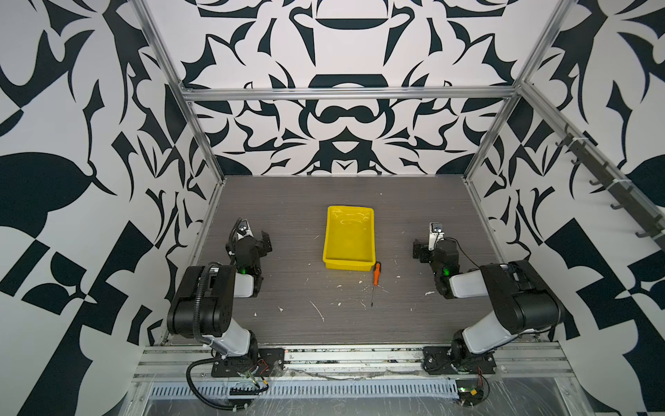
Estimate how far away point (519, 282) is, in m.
0.538
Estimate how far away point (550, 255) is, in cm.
79.1
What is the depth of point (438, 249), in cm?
76.1
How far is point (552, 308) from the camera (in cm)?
46.1
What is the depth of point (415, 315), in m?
0.846
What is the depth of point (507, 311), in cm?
47.6
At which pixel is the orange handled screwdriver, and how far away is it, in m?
(377, 266), 0.927 m
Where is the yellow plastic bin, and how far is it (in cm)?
(349, 243), 101.8 cm
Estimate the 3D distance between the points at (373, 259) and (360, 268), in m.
0.070
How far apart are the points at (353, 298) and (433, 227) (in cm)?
35.1
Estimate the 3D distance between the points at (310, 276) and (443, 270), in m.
0.440
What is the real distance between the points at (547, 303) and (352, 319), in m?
0.526
